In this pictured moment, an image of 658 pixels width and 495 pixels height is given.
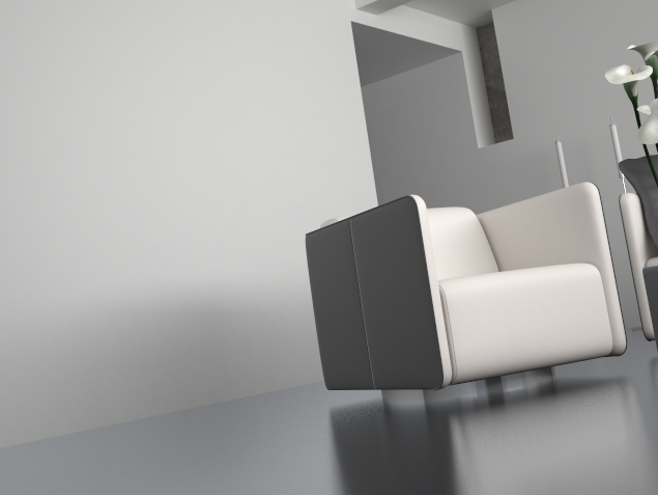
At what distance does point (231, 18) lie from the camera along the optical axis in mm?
5099

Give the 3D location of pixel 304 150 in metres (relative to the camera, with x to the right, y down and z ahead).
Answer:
(-0.15, -0.57, 5.39)

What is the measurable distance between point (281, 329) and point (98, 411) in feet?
4.08

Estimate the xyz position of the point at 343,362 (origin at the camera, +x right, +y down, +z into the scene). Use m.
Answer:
(0.05, 0.42, 3.39)

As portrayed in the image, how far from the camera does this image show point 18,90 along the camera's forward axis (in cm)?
398

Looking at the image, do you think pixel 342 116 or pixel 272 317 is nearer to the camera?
pixel 272 317

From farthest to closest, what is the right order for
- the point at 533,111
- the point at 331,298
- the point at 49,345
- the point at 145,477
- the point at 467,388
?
the point at 533,111
the point at 49,345
the point at 331,298
the point at 467,388
the point at 145,477

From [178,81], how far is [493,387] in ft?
8.24

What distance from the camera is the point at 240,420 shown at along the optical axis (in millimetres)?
3321

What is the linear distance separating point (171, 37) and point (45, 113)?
36.9 inches

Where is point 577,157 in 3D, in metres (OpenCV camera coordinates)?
(1.78, -0.64, 6.47)

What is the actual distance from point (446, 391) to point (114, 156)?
2100 millimetres

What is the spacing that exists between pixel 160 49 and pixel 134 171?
0.70 metres

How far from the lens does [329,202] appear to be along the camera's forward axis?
5.49 m

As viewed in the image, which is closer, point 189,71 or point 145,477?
point 145,477

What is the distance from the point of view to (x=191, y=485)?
1924mm

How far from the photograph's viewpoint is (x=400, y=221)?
9.61 feet

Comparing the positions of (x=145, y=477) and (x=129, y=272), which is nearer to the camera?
(x=145, y=477)

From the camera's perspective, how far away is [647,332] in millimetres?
3687

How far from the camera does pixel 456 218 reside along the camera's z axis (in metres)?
3.67

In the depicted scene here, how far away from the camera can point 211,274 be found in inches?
184

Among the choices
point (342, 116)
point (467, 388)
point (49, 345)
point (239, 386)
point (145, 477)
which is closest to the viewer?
point (145, 477)

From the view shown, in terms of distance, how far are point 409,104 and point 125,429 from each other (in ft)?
14.4
